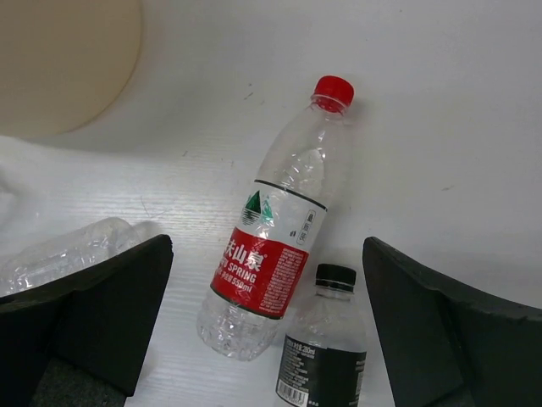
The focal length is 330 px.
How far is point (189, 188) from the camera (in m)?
0.30
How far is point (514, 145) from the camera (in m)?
0.28
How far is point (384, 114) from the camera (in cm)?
29.6
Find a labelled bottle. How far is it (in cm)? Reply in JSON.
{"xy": [301, 171], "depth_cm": 24.7}
